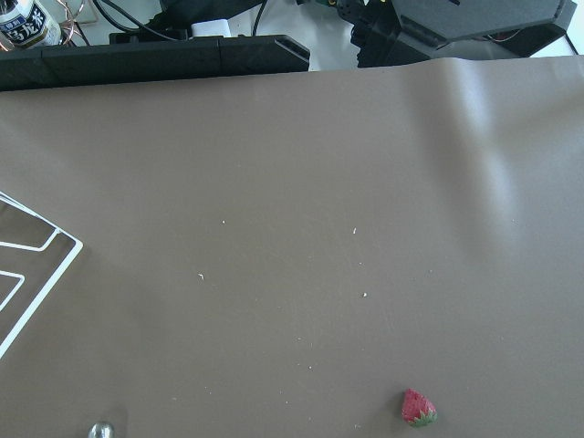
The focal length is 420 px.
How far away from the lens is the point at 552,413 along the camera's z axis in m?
0.454

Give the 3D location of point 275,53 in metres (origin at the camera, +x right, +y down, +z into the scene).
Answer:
(-0.020, -0.193, 0.488)

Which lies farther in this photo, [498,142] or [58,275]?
[498,142]

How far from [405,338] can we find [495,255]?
0.145 m

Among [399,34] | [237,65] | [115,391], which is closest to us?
[115,391]

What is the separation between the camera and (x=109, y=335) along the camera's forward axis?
16.92 inches

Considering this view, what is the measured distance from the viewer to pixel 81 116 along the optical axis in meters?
0.479

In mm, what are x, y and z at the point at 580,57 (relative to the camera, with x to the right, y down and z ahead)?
(384, -219, 562)

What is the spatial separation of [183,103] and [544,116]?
0.447 metres

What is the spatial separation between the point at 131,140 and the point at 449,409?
451 millimetres

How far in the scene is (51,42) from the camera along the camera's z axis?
0.479 metres

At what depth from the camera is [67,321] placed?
0.429m

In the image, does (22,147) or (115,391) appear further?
(22,147)

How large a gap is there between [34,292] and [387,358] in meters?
0.372

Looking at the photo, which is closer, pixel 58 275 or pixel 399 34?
pixel 58 275

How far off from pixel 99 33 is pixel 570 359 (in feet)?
2.350

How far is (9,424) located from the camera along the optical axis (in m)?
0.403

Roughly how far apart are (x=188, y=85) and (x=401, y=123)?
25.9cm

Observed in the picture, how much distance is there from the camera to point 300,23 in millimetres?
654

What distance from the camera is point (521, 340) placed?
469 millimetres

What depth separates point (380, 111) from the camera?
516mm

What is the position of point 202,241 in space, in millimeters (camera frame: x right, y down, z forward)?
(-98, 22, 460)

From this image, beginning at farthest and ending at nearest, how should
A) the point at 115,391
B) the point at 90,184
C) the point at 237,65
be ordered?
the point at 237,65
the point at 90,184
the point at 115,391
